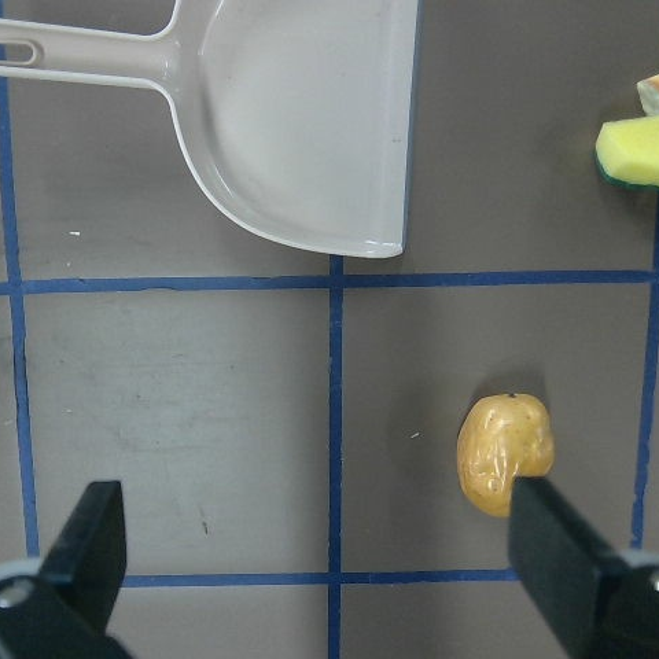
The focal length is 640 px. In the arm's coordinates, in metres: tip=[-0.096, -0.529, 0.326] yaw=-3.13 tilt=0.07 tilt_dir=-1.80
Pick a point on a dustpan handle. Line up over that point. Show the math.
Dustpan handle: at (41, 62)
Going straight down, the gripper lands at: (287, 321)
Offset right in the image ≈ -0.148 m
Offset up in the image ≈ 0.169 m
Image right, in the arm's axes = (cos(yaw), sin(yaw)) = (cos(-3.13), sin(-3.13)) = (-1.000, -0.012)
Image up, in the arm's axes = (-sin(yaw), cos(yaw)) = (0.012, -1.000)
Move = offset right · image right + offset up · image up = -0.148 · (-1.000, -0.012) + 0.169 · (0.012, -1.000) = (0.150, -0.167) m
Target = tip + move = (-0.096, -0.529) + (0.150, -0.167) = (0.054, -0.696) m
Distance to move = √(0.150² + (-0.167)²) = 0.224 m
Lined up before the move (within 0.02 m)? 0.224 ≥ 0.02, so no
